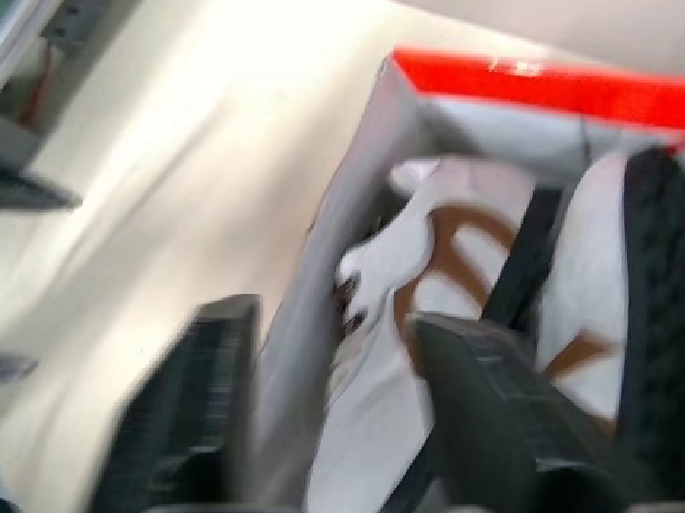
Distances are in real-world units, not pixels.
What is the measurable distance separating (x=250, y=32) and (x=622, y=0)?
0.208 meters

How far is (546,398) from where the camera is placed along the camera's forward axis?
77 mm

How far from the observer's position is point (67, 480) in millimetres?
320

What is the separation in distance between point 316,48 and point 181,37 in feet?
0.376

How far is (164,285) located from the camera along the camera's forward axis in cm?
33.5

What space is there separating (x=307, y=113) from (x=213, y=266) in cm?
10.1

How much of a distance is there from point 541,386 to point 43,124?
0.456 metres

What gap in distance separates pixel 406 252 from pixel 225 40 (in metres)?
0.246

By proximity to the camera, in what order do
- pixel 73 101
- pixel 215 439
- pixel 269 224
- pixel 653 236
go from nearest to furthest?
pixel 215 439 < pixel 653 236 < pixel 269 224 < pixel 73 101

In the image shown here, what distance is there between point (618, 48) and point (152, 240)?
0.264 meters

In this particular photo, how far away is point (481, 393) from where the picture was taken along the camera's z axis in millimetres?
80

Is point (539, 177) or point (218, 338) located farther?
point (539, 177)

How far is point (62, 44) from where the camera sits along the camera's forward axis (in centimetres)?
43.8

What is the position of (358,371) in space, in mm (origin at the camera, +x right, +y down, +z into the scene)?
(5, 38, 190)

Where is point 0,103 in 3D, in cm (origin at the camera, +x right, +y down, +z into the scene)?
(-28.2, -12.7, 46.0)

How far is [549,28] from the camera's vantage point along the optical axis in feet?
0.941

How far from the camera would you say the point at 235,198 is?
333 mm

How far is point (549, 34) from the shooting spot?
286mm

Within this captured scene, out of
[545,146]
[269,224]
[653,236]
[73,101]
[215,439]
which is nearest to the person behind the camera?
[215,439]

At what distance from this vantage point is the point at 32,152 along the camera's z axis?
426 mm

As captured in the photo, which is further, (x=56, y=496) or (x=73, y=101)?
(x=73, y=101)

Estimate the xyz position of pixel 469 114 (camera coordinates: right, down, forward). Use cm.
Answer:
(4.7, -5.3, 22.5)

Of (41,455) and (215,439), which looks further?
(41,455)
